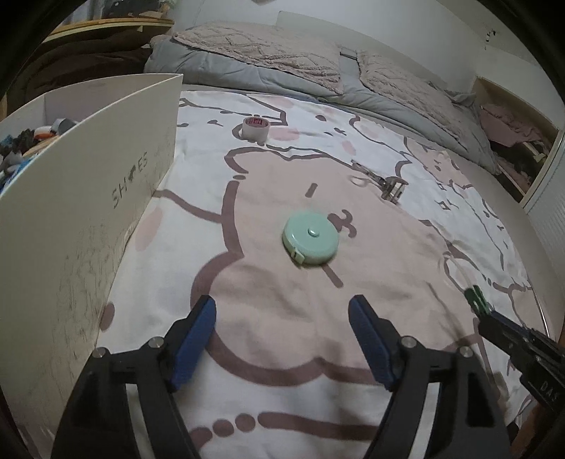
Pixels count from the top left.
Prompt: If the two were slid sideways, each keeping its distance from the camera, until they overlapped in the picture, which of the round mint-green tape measure or the metal eyelash curler would be partly hidden?
Response: the metal eyelash curler

Prompt: Which wording, closer to or farther from, turns 'the round mint-green tape measure is ___ the lens than the metal eyelash curler' into a correct statement?
Response: closer to

